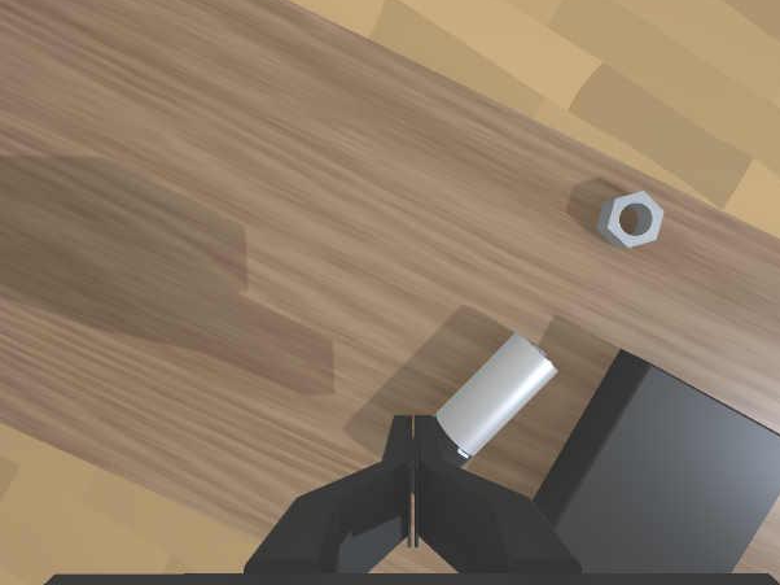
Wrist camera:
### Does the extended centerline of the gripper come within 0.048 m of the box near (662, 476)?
No.

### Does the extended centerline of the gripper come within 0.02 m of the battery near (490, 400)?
No.

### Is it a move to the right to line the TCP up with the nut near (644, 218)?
Yes.

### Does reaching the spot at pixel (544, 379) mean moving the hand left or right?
Right.

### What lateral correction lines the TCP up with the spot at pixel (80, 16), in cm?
From here, 13.0 cm left.

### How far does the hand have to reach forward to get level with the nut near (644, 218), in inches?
1.1 in or so.

